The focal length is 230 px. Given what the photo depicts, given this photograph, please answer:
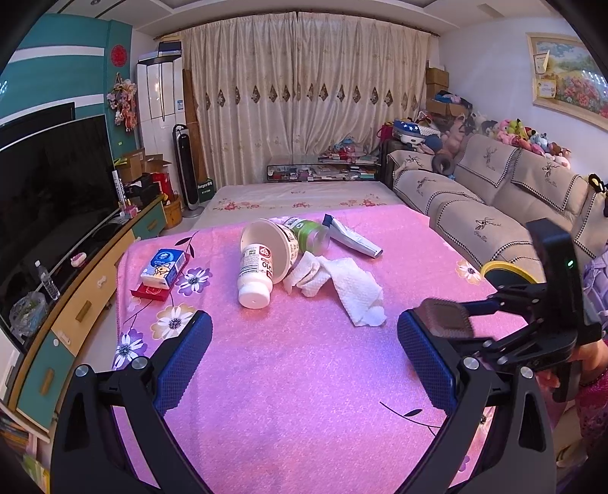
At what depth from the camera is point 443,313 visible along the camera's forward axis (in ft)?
0.647

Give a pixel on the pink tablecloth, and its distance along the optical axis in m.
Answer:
(304,380), 0.210 m

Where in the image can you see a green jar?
(310, 238)

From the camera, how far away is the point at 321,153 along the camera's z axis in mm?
2670

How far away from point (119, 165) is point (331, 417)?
2.113 meters

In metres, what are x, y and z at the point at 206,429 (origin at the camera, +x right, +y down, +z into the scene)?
(-0.090, 0.168, 0.158)

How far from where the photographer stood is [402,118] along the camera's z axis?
7.763 feet

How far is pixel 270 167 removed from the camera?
97.12 inches

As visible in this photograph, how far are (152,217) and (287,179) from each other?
143.4cm

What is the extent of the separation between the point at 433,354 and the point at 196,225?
5.942ft

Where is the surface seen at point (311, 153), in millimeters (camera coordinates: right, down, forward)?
(115, -1184, 2686)

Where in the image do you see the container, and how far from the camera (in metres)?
(445, 317), 0.193 metres

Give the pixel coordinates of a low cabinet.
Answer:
[87, 289]

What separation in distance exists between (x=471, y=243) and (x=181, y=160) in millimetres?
2447

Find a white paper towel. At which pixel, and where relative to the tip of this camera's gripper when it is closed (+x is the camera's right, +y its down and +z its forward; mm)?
(353, 289), offset (68, 16, 167)

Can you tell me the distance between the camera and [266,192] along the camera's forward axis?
85.98 inches

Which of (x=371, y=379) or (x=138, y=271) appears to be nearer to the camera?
(x=371, y=379)

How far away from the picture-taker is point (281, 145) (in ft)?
8.607

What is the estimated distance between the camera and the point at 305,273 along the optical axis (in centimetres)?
31.2

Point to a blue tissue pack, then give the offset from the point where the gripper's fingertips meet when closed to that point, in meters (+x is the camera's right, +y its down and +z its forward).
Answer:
[163,268], offset (-0.212, -0.007, 0.185)

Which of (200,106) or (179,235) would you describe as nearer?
(179,235)

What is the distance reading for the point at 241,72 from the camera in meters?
2.011

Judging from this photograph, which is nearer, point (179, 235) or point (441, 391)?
point (441, 391)
